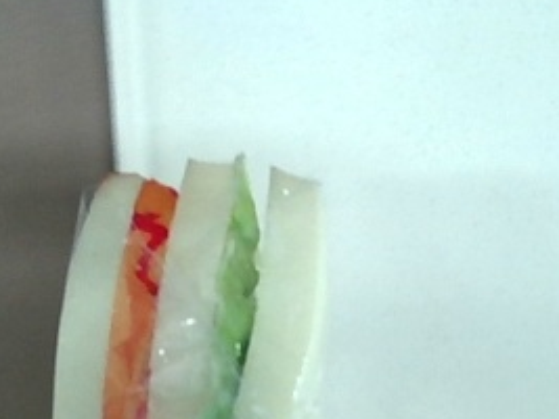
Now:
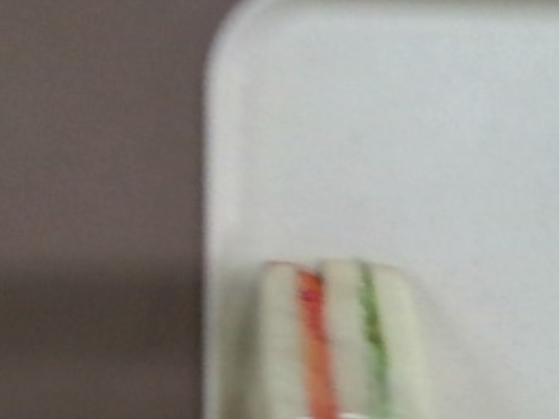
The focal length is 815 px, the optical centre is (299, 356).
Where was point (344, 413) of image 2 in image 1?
moved
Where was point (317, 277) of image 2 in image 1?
moved
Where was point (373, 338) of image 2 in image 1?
moved
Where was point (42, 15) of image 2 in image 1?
out of view
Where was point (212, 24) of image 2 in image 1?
out of view
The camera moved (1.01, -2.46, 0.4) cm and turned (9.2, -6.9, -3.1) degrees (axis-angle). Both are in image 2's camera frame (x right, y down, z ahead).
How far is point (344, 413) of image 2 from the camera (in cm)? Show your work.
Match in image 1: it moved, so can't triangulate
Depth by eye: about 22.9 cm
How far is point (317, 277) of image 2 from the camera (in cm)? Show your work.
Match in image 1: it moved, so can't triangulate
Depth by eye: about 27.2 cm
